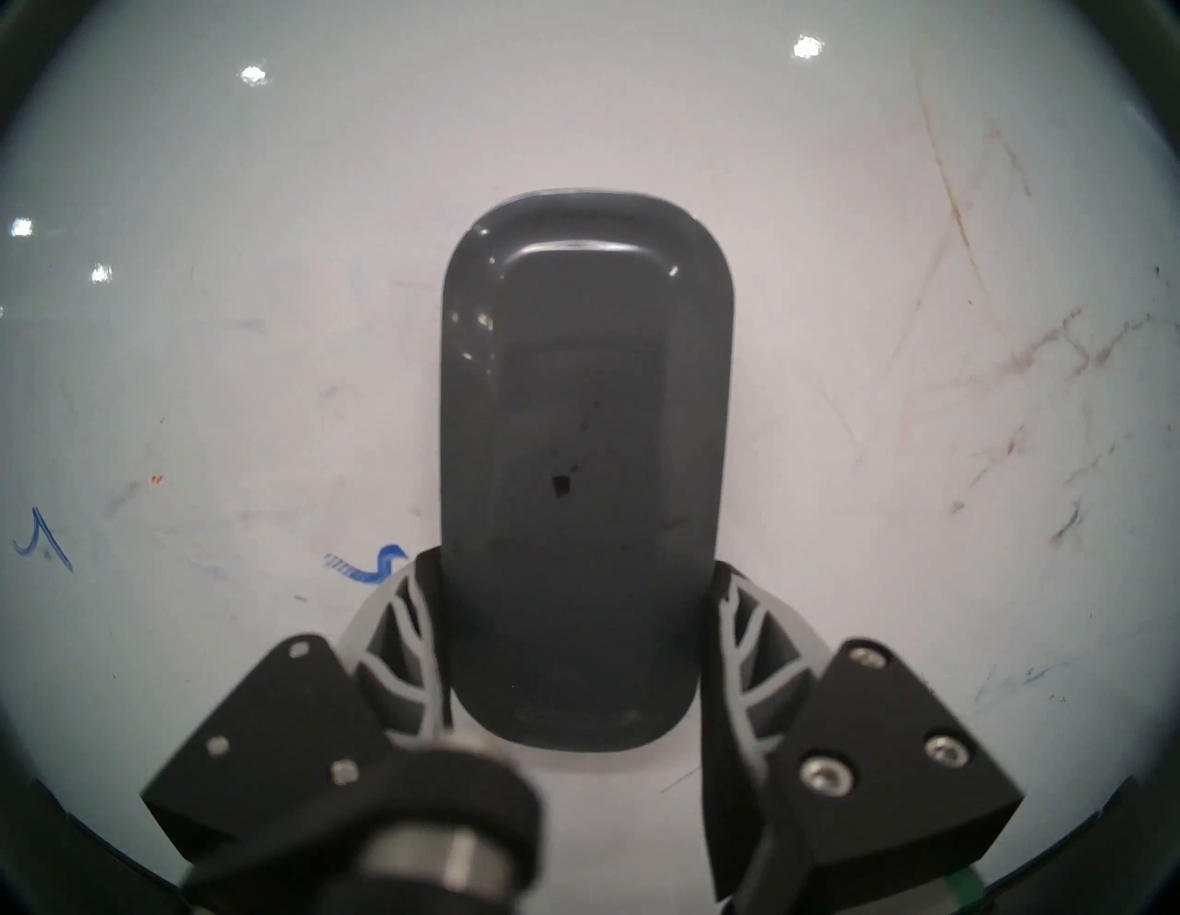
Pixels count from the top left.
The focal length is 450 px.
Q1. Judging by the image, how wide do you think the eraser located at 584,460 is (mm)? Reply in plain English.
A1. Around 62 mm, I'd say.

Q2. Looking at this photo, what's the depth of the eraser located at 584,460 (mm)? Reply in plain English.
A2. Roughly 93 mm.

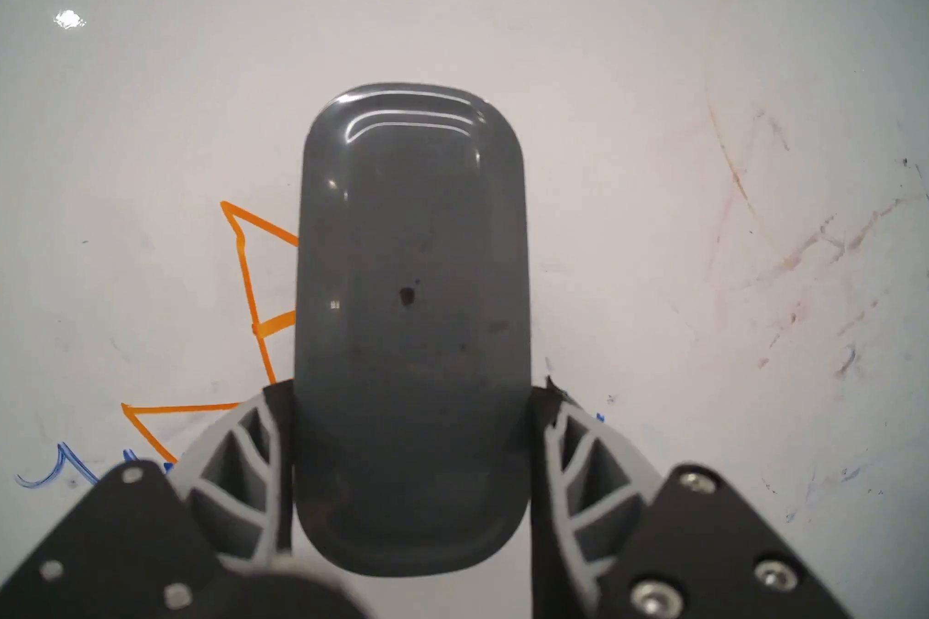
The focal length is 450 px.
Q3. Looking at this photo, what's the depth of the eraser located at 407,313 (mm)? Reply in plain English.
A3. Roughly 108 mm.

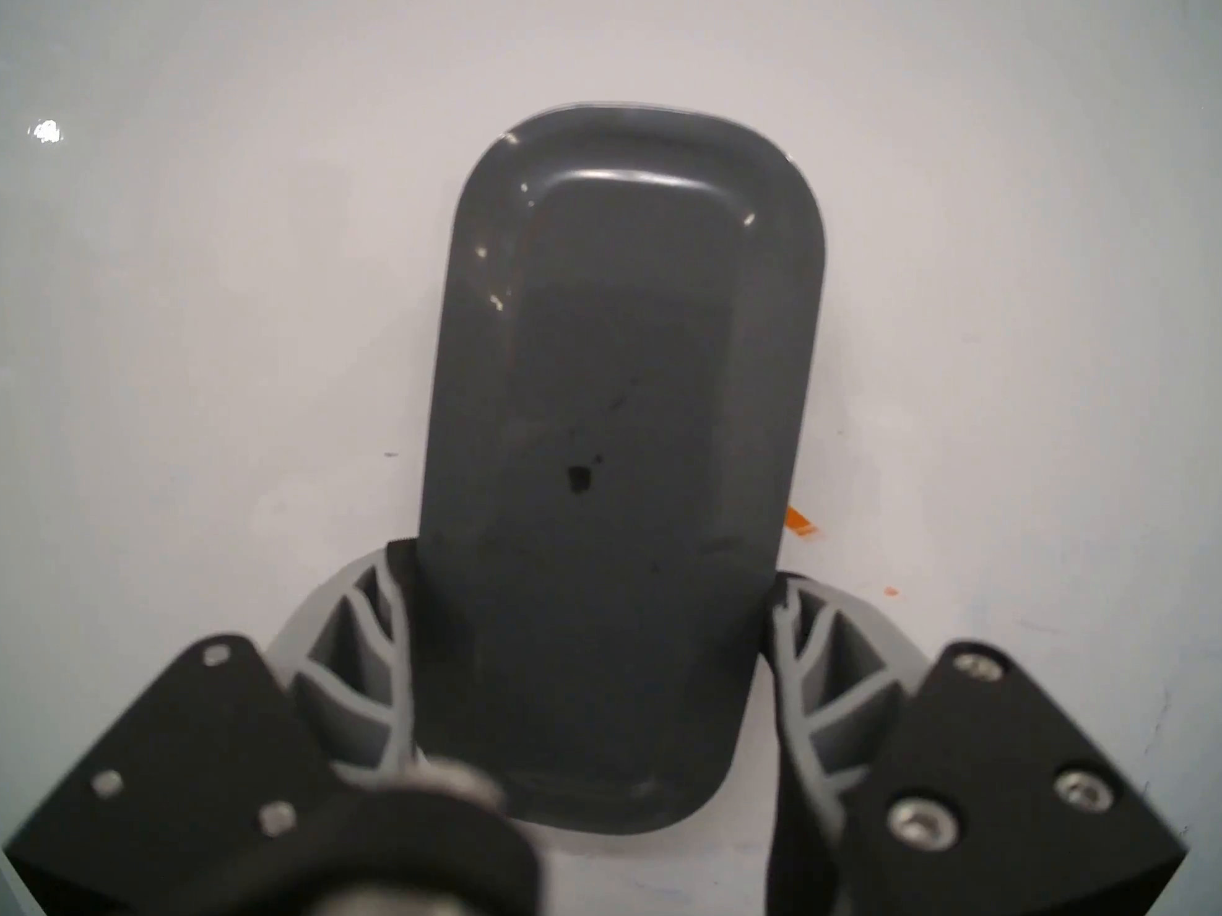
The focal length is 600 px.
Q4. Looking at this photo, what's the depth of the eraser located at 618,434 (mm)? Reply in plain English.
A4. Roughly 94 mm.

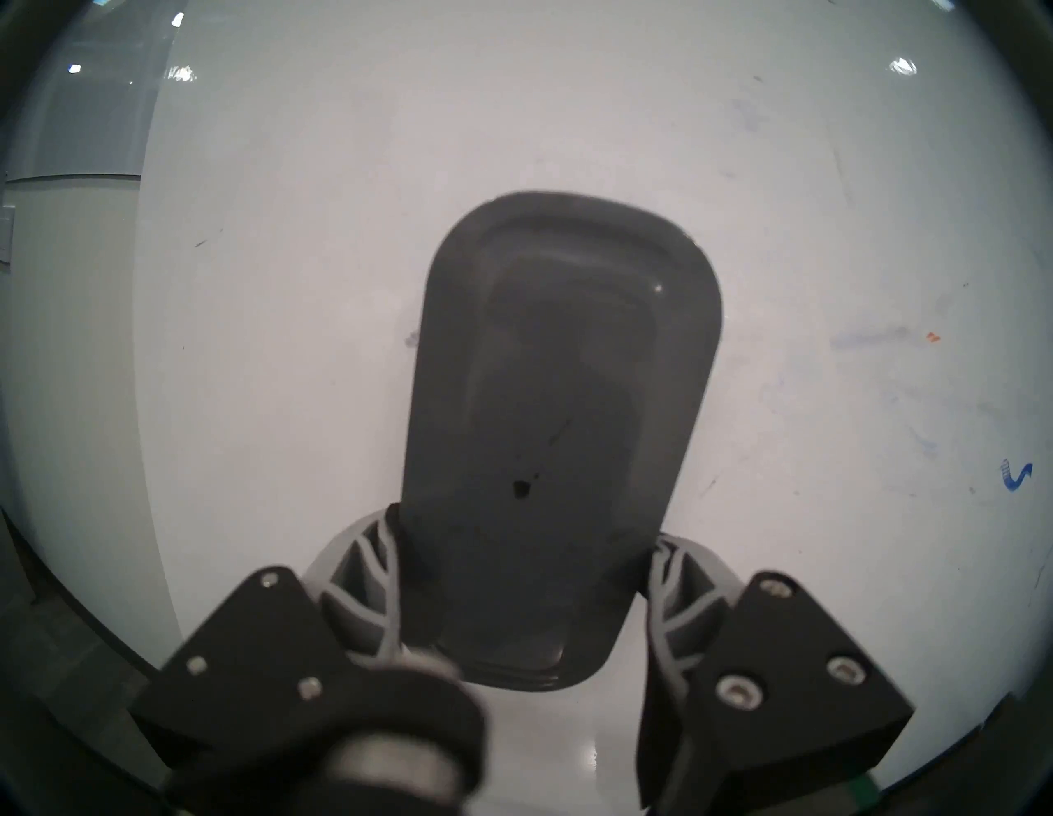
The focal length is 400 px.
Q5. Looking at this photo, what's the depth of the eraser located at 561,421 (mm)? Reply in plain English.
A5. Roughly 87 mm.

